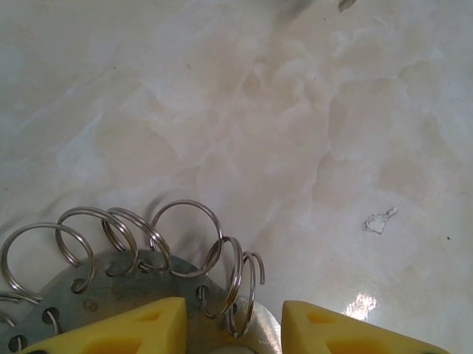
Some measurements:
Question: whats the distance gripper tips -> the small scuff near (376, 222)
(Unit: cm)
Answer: approx. 6.6 centimetres

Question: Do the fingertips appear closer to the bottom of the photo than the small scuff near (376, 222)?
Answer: yes

